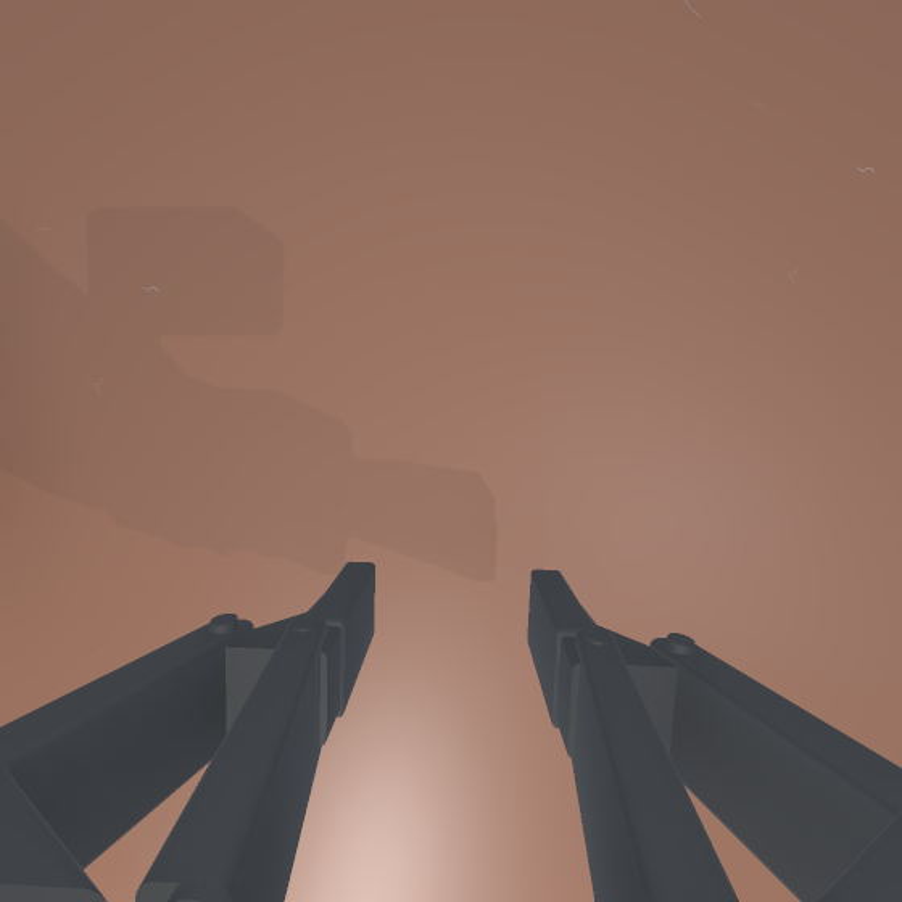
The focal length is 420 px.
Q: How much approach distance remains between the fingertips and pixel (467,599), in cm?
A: around 2.7 centimeters
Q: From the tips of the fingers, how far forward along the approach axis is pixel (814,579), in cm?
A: around 2.7 centimeters
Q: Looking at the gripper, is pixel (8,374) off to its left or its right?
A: left
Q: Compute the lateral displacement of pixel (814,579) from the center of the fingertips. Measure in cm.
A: right 12.0 centimeters
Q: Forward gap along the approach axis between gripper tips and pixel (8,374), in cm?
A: around 2.7 centimeters
